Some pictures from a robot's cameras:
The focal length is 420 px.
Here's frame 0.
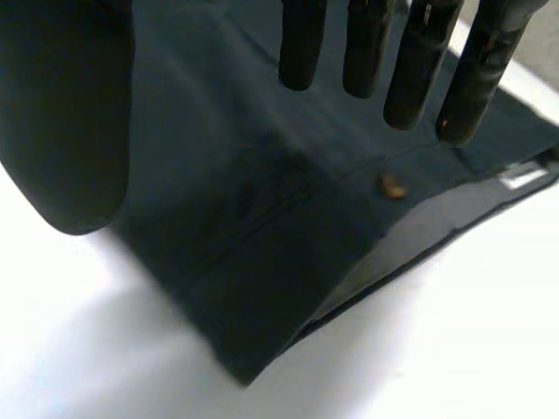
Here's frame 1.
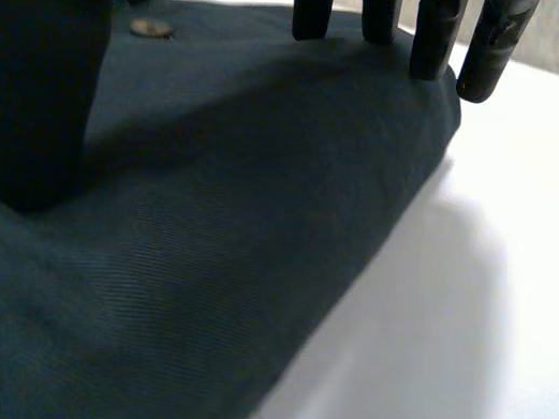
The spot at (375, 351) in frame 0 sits 18.7 centimetres from the camera.
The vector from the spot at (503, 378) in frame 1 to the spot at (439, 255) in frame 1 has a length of 5.4 centimetres.
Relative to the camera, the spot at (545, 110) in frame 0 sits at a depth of 52.9 centimetres.
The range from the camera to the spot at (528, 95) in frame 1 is 37.5 centimetres.
